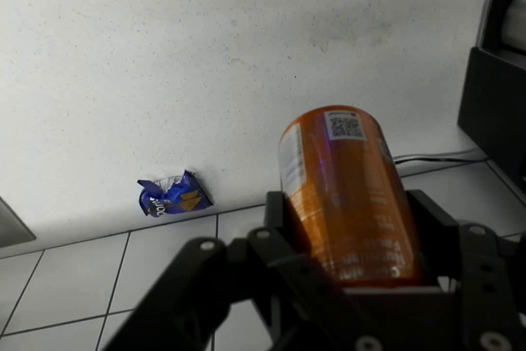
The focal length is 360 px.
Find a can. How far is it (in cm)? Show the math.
Position in the image: (342, 171)
Endpoints: (287, 215), (403, 188)
Size in pixels = sqrt((403 - 287)^2 + (215 - 188)^2) = 119 px
Physical size: about 4.9 cm
Depth = focal length * physical size / size in pixels = 360 * 4.9 / 119 = 14.8 cm
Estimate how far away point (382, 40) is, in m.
0.577
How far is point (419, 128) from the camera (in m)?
0.692
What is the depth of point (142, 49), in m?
0.549
